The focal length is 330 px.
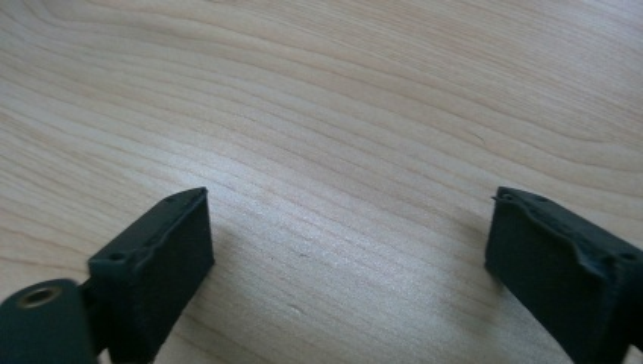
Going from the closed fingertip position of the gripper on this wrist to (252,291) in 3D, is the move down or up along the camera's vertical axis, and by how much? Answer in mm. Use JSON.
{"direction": "down", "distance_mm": 26}

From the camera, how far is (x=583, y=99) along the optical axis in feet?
0.40

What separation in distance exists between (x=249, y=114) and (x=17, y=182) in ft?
0.27

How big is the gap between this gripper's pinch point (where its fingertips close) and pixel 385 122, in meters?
0.03

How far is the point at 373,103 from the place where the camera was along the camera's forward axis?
0.403 ft

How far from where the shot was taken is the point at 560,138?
11.6cm

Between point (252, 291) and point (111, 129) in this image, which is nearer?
point (252, 291)

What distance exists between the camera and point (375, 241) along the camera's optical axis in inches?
4.02

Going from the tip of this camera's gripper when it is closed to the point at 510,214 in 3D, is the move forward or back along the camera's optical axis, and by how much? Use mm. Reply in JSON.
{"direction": "back", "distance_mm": 37}

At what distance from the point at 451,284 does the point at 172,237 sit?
7.7cm

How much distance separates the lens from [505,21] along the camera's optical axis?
0.14m

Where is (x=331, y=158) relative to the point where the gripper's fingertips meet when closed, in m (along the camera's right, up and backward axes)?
(-0.005, 0.015, -0.001)

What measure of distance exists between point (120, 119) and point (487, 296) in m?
0.14

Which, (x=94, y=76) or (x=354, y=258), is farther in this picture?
(x=94, y=76)

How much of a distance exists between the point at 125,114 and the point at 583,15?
0.19m

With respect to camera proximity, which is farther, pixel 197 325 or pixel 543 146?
pixel 543 146

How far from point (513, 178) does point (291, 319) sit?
8.5 centimetres

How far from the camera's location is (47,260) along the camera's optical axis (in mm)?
101

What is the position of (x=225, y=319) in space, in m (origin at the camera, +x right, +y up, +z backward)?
(-0.027, -0.039, -0.093)

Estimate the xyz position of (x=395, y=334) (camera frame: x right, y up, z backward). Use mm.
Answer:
(21, -43, -92)

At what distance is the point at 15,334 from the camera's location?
1.88 inches

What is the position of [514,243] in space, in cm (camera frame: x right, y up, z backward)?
(4.4, -1.4, -7.5)

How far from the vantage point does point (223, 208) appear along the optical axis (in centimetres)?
10.7

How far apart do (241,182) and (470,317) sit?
8.1 centimetres

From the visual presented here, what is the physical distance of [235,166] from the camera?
0.11 metres
